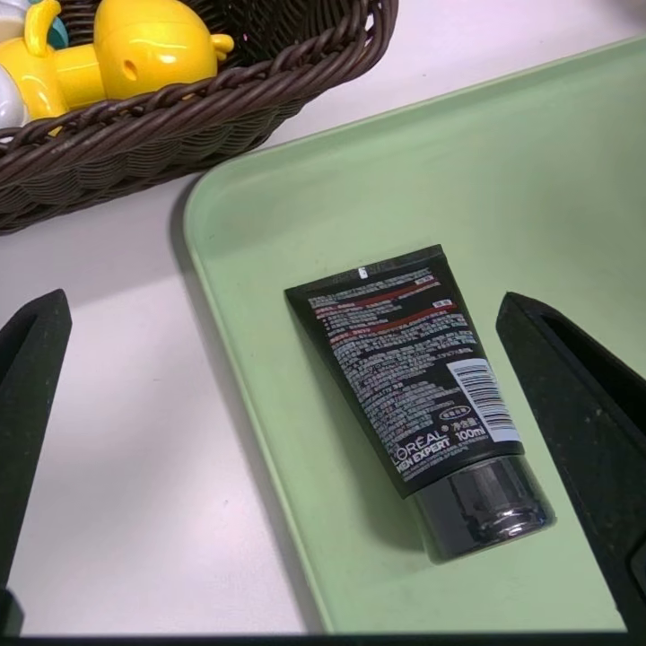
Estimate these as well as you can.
Should a gripper that must stay clear of the black squeeze tube at (380, 312) avoid moving right from the yellow duck toy at (153, 50), as seen by the camera?
Answer: Yes.
If a crop mistakenly cut the yellow duck toy at (153, 50) out of the photo, which half was removed, left or right?
Answer: Left.
